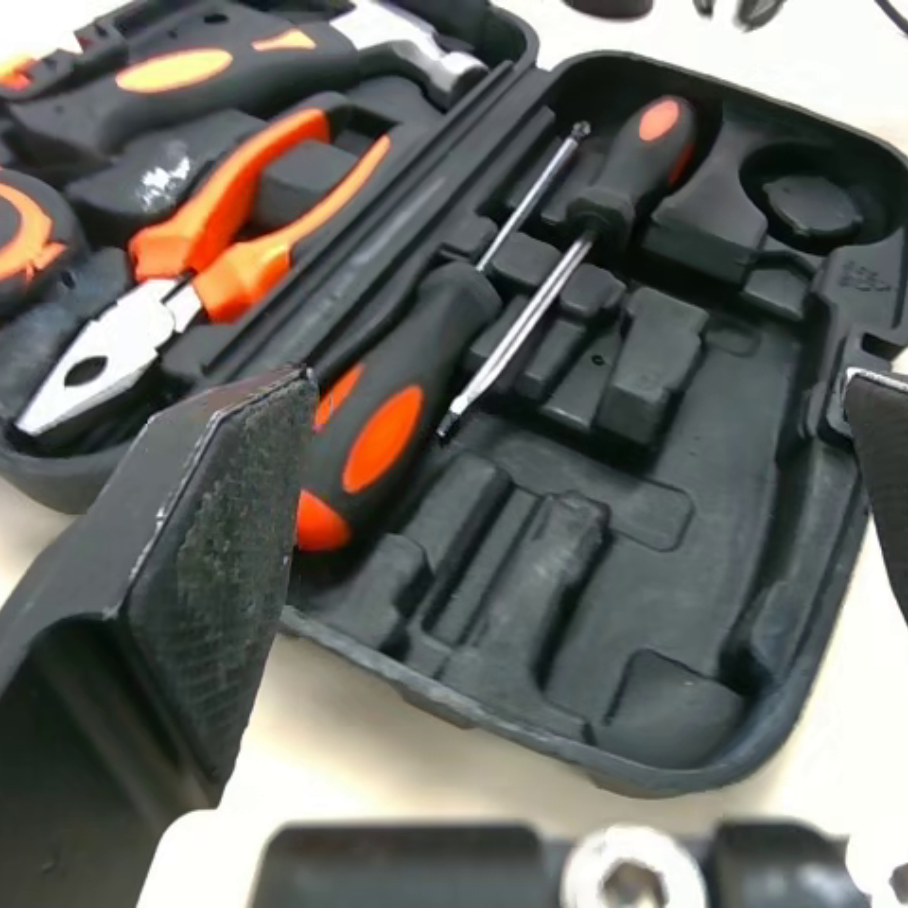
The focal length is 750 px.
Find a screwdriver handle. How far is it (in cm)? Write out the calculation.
Position in the image: (651, 146)
Edge pixels: (610, 151), (664, 188)
Span in pixels = sqrt((664 - 610)^2 + (188 - 151)^2) = 65 px
Real span ≈ 2.3 cm
Distance = focal length * real span / span in pixels = 750 * 2.3 / 65 = 26.5 cm
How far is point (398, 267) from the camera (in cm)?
21.6
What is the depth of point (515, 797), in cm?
16.1
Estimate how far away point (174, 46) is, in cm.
27.2
